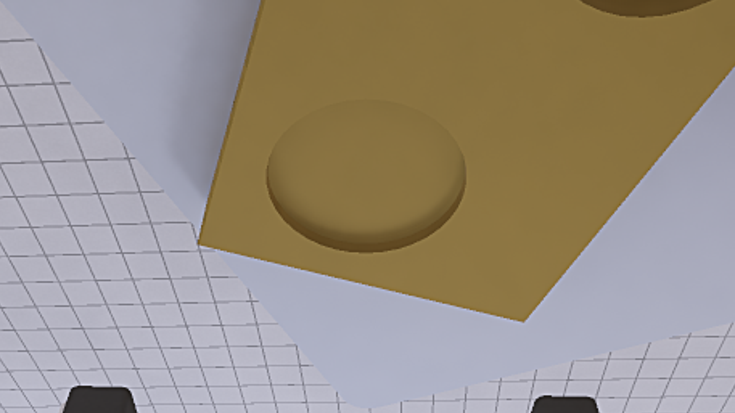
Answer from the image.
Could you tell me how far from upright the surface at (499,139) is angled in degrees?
90
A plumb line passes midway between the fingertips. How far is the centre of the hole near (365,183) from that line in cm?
0.6
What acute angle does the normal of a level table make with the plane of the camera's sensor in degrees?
48
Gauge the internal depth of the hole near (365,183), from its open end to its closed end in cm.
0.4
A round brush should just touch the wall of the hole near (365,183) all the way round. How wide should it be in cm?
4.9
